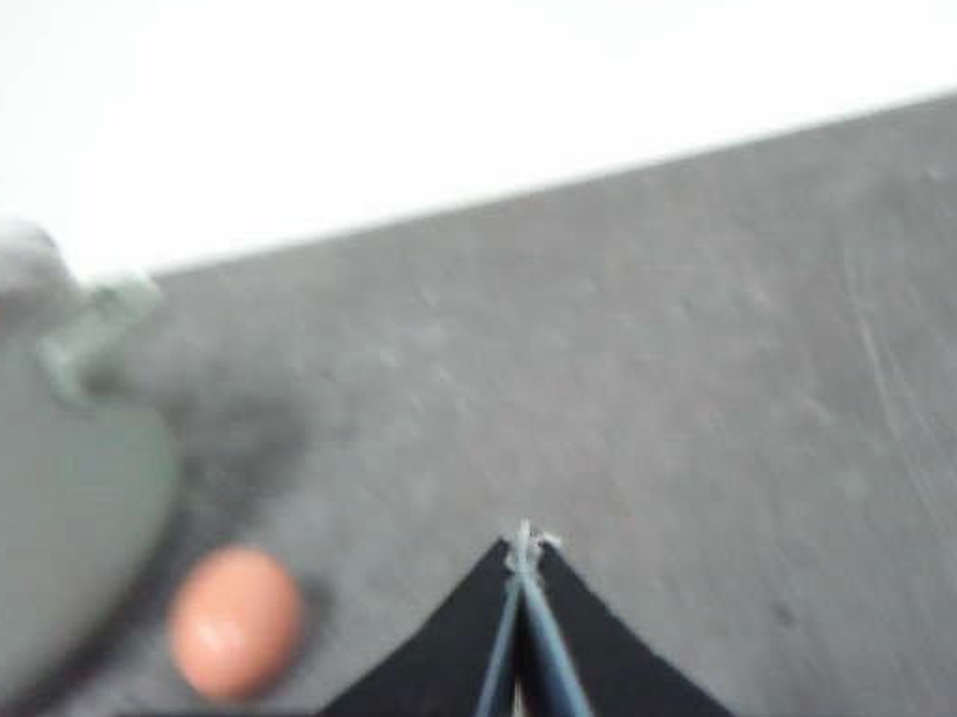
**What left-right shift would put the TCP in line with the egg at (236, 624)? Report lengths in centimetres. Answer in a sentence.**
To line the gripper up with the egg at (236, 624), it needs to move 10.6 cm left.

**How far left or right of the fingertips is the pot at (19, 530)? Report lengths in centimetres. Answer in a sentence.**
Lining my fingers up with the pot at (19, 530) takes a sideways move of 18.5 cm left.

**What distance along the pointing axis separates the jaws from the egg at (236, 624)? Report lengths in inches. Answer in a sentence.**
The forward distance from the fingertips along the gripper's axis to the egg at (236, 624) is 5.6 in.

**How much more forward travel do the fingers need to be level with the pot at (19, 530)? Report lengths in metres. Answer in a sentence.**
The gripper's remaining advance to be level with the pot at (19, 530) is 0.155 m.

